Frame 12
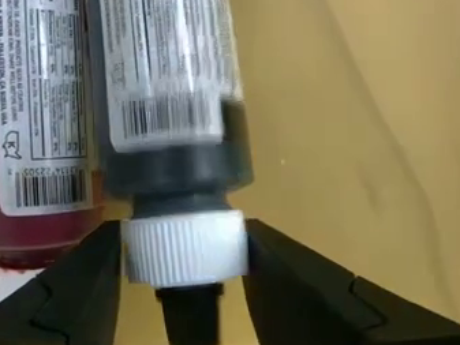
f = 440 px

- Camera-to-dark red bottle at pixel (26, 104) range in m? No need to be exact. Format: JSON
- {"value_m": 0.10}
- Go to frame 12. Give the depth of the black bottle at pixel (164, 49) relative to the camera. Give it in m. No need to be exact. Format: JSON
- {"value_m": 0.09}
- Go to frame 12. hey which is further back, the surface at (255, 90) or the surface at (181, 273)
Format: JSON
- {"value": "surface at (255, 90)"}
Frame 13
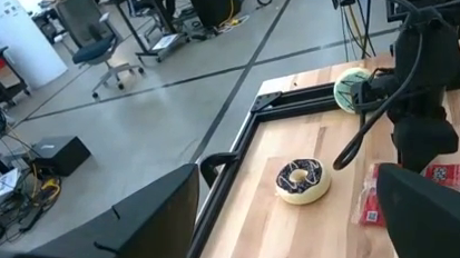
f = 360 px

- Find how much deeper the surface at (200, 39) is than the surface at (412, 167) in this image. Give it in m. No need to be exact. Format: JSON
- {"value_m": 4.42}
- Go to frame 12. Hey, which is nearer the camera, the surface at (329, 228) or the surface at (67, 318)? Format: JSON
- {"value": "surface at (67, 318)"}
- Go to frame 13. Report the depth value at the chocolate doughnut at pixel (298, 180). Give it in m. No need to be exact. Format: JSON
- {"value_m": 0.54}
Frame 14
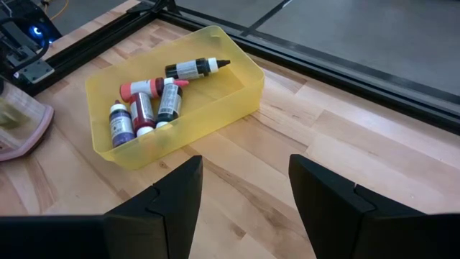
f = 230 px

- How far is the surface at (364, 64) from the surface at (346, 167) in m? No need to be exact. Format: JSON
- {"value_m": 1.81}
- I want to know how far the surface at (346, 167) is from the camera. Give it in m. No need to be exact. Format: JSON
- {"value_m": 0.31}
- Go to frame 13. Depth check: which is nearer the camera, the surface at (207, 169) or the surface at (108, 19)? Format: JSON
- {"value": "surface at (207, 169)"}
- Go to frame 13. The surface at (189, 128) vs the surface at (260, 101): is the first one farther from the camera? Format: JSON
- {"value": true}
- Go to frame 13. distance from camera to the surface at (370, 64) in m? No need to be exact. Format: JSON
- {"value_m": 0.75}
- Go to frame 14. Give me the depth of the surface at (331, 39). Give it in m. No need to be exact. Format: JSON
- {"value_m": 2.02}
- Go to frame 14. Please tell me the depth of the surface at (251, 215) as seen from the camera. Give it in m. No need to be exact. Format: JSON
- {"value_m": 0.29}
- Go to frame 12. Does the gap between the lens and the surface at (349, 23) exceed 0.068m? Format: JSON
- {"value": true}
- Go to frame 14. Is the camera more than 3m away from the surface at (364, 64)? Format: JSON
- {"value": false}
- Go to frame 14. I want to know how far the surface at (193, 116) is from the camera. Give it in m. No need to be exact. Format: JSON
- {"value_m": 0.32}
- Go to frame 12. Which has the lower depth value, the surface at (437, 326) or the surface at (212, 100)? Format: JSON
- {"value": "surface at (437, 326)"}
